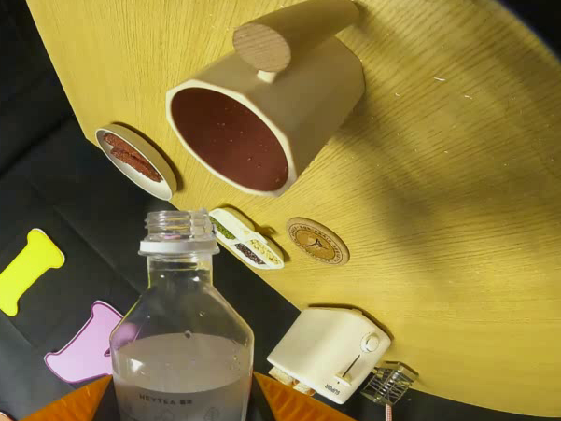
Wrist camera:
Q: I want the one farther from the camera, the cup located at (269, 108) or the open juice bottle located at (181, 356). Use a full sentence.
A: When the cup located at (269, 108) and the open juice bottle located at (181, 356) are compared by camera distance, the farther is the cup.
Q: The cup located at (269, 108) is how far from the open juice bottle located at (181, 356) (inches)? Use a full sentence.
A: In the real scene, the open juice bottle located at (181, 356) and the cup located at (269, 108) are separated by 4.4 in, point to point.
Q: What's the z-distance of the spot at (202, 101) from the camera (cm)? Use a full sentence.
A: From where the picture was taken, the spot at (202, 101) is about 14.8 cm away.
